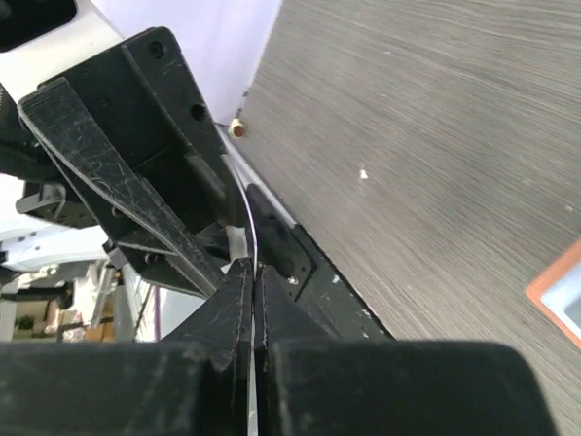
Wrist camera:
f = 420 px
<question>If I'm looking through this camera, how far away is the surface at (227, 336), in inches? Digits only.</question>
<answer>3.2</answer>
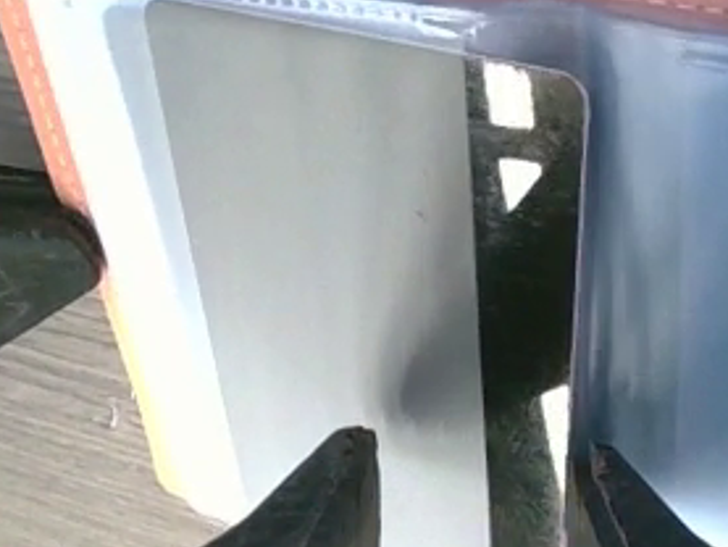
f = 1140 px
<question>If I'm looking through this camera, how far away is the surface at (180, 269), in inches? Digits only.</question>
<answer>6.5</answer>
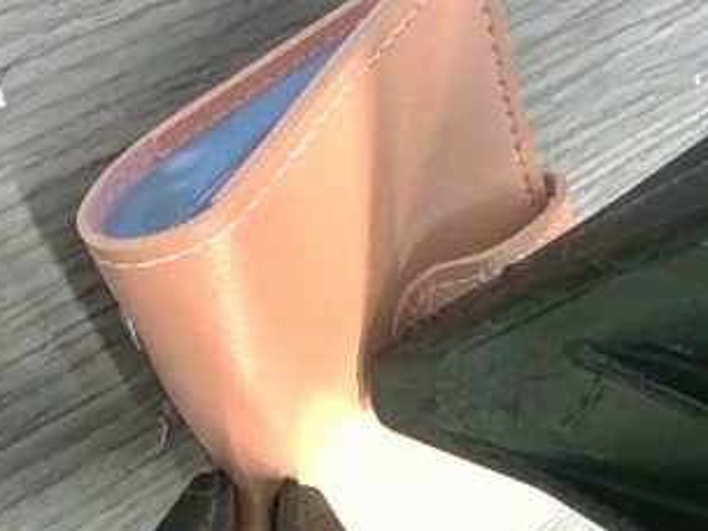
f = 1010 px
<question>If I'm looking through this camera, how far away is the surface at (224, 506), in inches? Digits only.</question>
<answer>5.1</answer>
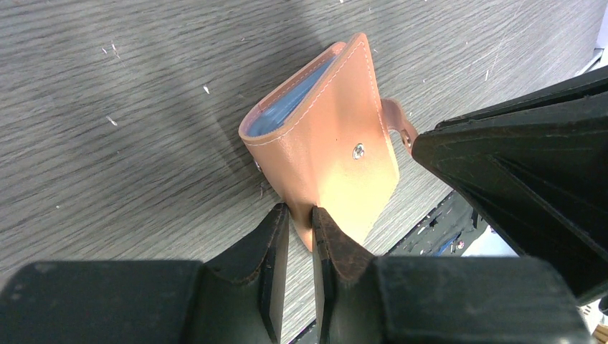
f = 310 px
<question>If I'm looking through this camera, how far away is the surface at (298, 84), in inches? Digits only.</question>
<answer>5.5</answer>
